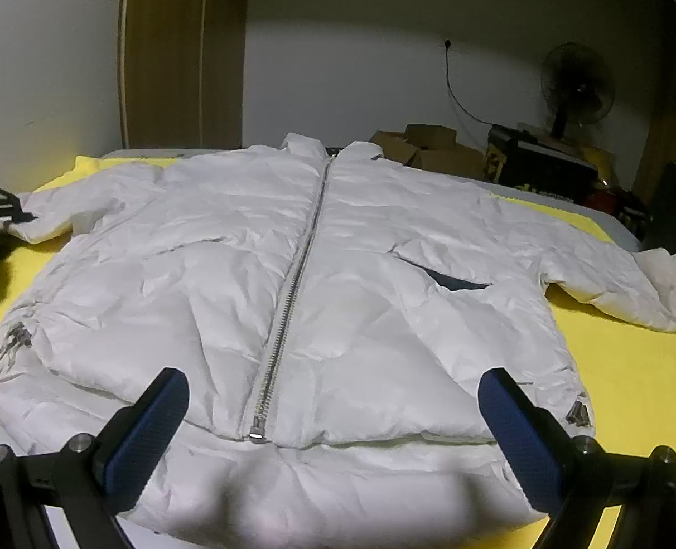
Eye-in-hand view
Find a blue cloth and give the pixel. no blue cloth in view
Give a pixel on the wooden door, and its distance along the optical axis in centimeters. (186, 27), 100 cm
